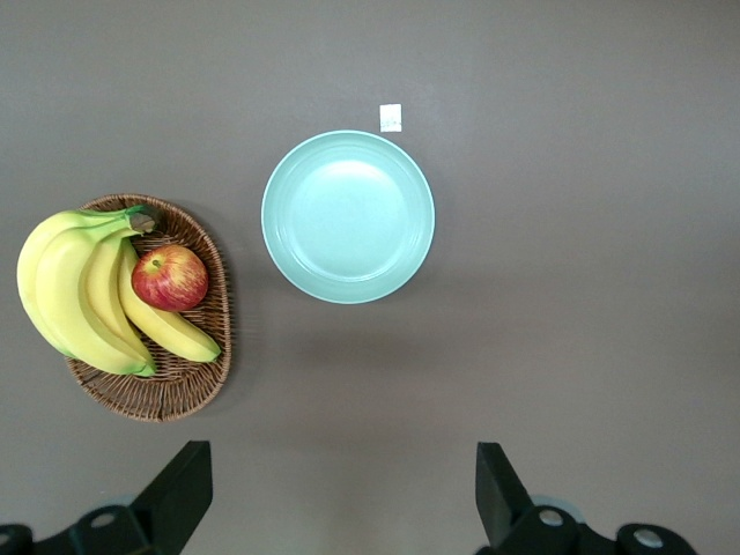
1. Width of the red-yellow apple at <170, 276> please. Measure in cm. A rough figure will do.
about 8cm
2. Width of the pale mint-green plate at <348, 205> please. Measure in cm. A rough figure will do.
about 20cm
